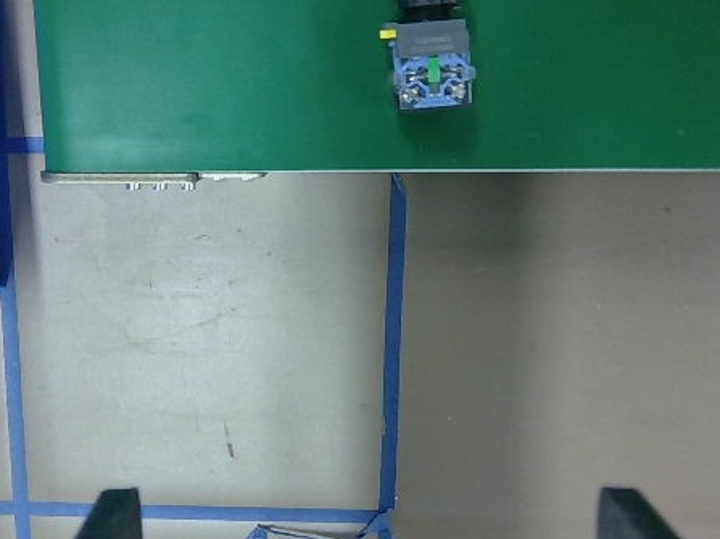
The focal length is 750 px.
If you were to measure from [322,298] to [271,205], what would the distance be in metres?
0.066

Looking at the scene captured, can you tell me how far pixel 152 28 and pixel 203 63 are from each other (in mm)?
30

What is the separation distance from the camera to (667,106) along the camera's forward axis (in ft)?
1.230

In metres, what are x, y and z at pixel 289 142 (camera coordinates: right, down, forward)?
(-0.036, -0.064, 0.371)

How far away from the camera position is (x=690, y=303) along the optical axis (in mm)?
472

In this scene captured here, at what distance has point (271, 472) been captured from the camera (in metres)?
0.488

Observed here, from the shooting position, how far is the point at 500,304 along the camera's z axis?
1.535ft

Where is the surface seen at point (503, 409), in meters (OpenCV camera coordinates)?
(0.090, 0.089, 0.484)

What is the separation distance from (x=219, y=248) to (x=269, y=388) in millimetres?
95

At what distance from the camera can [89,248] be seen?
1.478ft

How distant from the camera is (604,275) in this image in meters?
0.466

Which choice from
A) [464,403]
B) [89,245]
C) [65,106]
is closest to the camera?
[65,106]

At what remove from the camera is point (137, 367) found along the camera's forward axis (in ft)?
1.539

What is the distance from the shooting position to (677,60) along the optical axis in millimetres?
370

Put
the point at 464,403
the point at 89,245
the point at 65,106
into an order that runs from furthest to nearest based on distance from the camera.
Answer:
the point at 464,403
the point at 89,245
the point at 65,106

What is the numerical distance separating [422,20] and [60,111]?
184 mm

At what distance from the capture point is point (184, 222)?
0.449m

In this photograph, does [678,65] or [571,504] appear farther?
[571,504]

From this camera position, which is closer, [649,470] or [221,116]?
[221,116]

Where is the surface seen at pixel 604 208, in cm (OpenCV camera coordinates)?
(14.7, -3.7, 45.6)

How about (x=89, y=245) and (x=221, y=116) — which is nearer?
(x=221, y=116)

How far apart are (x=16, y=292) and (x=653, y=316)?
394 millimetres

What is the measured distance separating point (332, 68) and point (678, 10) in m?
0.170
